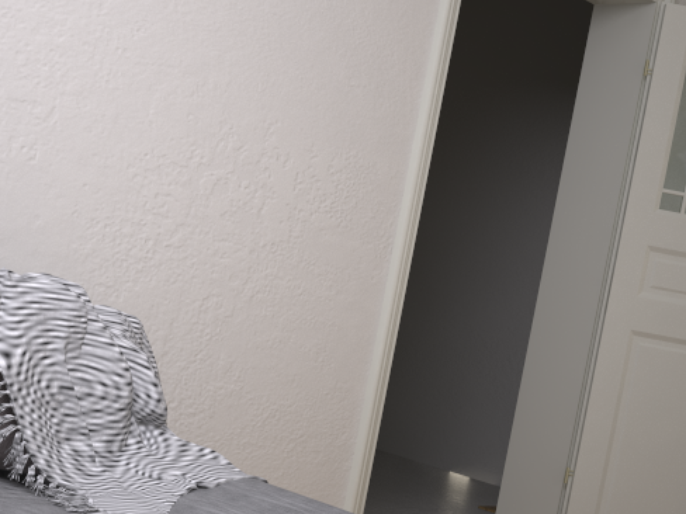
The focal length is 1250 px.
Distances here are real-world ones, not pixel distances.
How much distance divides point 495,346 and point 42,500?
5273 millimetres

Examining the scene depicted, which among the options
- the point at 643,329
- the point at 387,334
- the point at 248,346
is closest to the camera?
the point at 248,346

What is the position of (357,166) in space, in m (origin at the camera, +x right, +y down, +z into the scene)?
(0.04, -0.27, 3.69)

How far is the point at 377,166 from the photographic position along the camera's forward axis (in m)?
3.75

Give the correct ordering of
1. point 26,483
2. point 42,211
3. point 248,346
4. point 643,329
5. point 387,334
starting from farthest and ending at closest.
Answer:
point 643,329, point 387,334, point 248,346, point 42,211, point 26,483

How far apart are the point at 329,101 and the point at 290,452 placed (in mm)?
1023

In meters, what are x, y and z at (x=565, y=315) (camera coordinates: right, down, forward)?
(0.85, 0.22, 4.79)

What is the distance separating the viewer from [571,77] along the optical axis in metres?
7.16

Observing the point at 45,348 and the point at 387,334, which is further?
the point at 387,334

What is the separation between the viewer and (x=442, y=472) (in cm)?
718

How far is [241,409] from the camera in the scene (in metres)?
3.46

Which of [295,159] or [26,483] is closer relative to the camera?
[26,483]

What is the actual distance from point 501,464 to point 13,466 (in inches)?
202

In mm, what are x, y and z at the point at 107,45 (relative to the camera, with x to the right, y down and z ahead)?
(-569, -510, 3006)

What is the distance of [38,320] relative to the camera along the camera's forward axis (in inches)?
94.0

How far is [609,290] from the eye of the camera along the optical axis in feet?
15.3

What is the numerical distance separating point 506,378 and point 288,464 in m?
3.68

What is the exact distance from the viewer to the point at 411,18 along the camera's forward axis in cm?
378

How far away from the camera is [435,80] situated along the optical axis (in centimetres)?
385

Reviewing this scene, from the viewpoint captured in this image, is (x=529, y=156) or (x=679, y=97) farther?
(x=529, y=156)

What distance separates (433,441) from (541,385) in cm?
269

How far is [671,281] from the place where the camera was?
4661 millimetres

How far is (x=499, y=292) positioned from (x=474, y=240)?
1.23 feet
